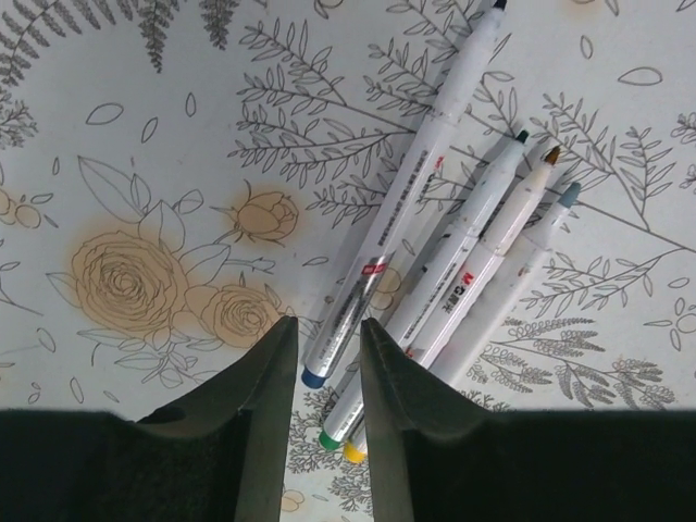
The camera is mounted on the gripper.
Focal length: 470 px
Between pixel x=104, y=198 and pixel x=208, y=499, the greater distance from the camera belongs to pixel x=104, y=198.
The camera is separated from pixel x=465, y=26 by 12.4 centimetres.
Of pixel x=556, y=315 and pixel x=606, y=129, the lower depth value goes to pixel x=606, y=129.
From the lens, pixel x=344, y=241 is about 15.2 centimetres away.
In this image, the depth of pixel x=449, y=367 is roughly 15.9 centimetres.
